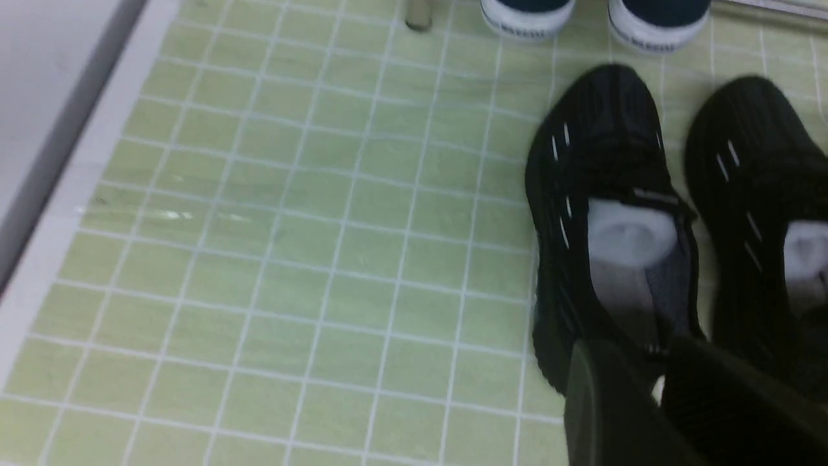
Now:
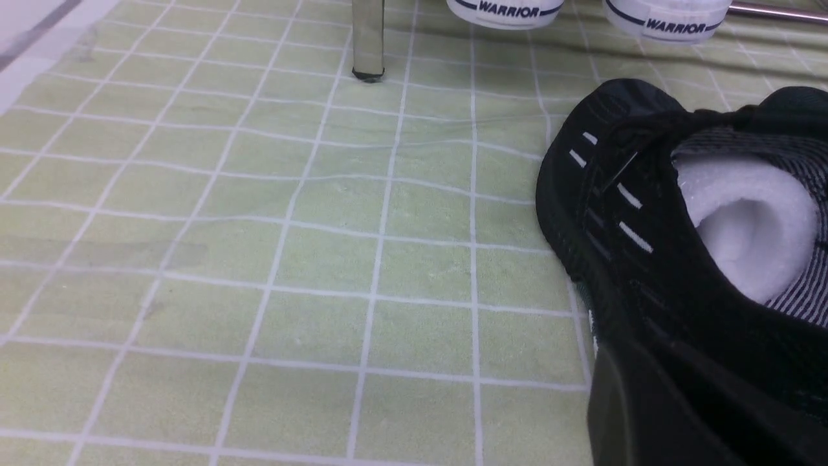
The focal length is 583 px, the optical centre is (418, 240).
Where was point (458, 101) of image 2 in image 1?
[487, 54]
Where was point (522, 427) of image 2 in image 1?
[485, 324]
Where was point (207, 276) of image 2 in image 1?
[306, 212]
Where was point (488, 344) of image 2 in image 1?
[474, 271]
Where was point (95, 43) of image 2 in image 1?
out of view
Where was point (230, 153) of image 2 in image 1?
[314, 107]
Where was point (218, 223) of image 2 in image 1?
[310, 171]
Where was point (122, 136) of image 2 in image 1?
[239, 88]
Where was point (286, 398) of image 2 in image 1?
[355, 297]
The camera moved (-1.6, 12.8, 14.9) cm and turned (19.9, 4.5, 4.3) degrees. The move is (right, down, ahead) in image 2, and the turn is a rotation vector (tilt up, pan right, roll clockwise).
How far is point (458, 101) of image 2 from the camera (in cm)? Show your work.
Match in image 1: (487, 54)
Lens distortion: small
Corrected for the turn = (487, 54) rotated by (-19.9, -4.5, -4.3) degrees = (432, 260)
Shift in y = 260 - 101 = 159 px
Pixels from centre = 260 - 240 = 20 px
Depth = (focal length * move down - pixels from centre * move ahead) / shift = (583 * 12.8 - 20 * 14.9) / 159 = (7462.4 - 298) / 159 = 7164.4 / 159 = 45.1 cm
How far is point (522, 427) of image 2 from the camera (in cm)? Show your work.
Match in image 1: (485, 324)
Lens distortion: small
Corrected for the turn = (485, 324) rotated by (-19.9, -4.5, -4.3) degrees = (459, 545)
Shift in y = 545 - 427 = 118 px
Pixels from centre = 545 - 240 = 305 px
Depth = (focal length * move down - pixels from centre * move ahead) / shift = (583 * 12.8 - 305 * 14.9) / 118 = (7462.4 - 4544.5) / 118 = 2917.9 / 118 = 24.7 cm
